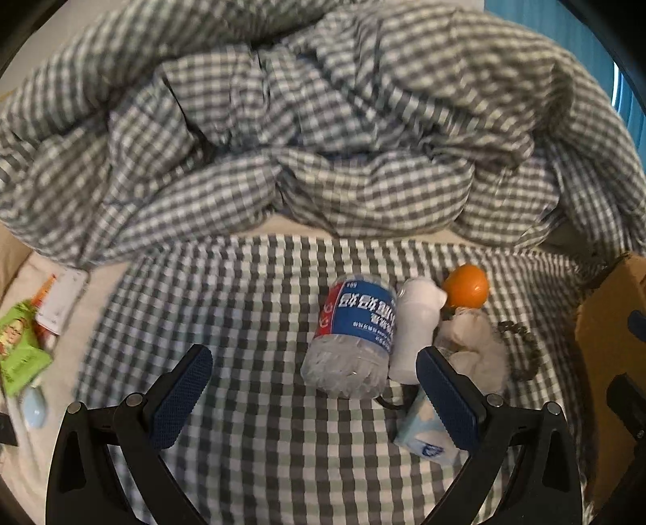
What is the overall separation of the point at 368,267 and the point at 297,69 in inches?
9.52

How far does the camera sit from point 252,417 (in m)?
0.170

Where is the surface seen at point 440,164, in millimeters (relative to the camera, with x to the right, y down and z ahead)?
(156, -138, 255)

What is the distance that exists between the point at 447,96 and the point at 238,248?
0.283 meters

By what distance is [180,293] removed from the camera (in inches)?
9.70

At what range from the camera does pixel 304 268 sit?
10.62 inches

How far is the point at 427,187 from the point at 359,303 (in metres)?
0.181

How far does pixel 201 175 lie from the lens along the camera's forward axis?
0.830 ft

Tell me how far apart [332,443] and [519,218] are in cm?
37.0

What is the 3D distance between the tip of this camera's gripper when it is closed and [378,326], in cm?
6.2

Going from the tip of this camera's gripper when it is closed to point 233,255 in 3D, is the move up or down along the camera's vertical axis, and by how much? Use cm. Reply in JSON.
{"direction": "up", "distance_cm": 5.9}

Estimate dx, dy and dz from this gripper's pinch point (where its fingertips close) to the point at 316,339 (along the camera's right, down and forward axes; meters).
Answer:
(0.002, 0.010, 0.045)

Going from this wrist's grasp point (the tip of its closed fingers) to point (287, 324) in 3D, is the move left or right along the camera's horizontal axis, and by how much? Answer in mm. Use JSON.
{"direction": "left", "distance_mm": 24}

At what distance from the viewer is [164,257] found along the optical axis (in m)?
0.262

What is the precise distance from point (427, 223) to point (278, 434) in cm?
27.5

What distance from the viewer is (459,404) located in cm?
6.7

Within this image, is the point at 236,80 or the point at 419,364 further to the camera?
the point at 236,80

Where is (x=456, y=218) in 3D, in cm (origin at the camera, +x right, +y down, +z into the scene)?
(20.9, -8.5, 31.5)

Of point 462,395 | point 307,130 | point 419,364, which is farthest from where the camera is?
point 307,130

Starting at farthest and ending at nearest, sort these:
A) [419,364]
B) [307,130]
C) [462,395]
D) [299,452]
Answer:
[307,130], [299,452], [419,364], [462,395]

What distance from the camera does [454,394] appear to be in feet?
0.236

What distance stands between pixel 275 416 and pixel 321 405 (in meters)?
0.038

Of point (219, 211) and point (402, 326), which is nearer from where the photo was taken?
point (402, 326)

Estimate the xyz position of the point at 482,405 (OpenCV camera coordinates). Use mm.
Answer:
(56, 43, 61)

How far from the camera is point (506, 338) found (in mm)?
211

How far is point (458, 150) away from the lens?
0.230 m

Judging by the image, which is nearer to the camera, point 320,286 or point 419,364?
point 419,364
